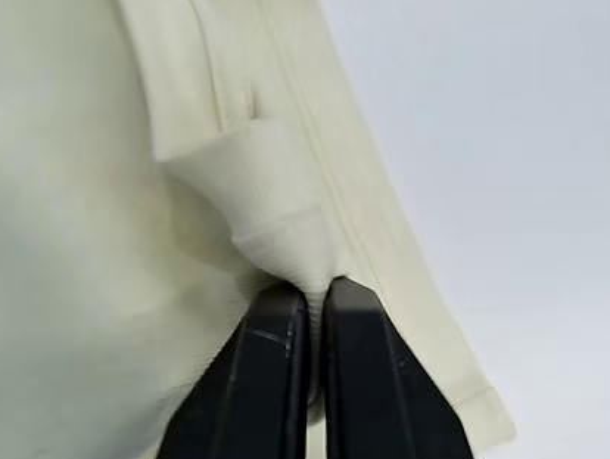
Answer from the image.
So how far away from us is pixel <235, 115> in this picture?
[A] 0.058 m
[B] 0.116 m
[B]
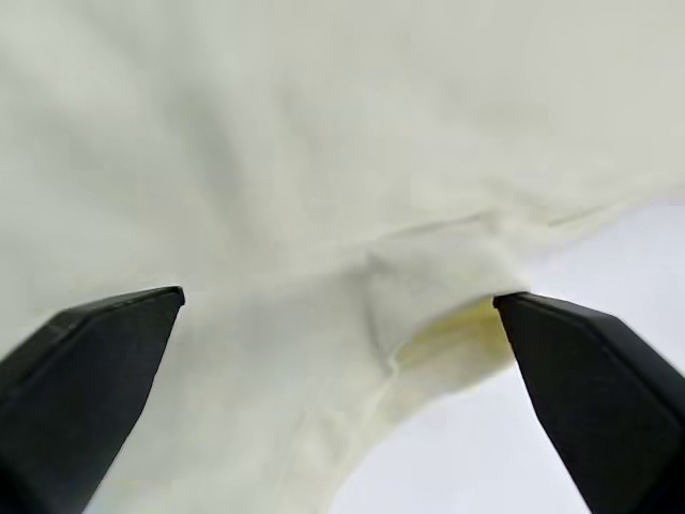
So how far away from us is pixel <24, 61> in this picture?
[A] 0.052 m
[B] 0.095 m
[B]
